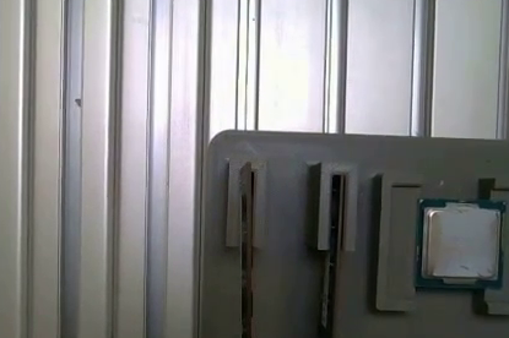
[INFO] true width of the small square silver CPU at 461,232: 33 millimetres.
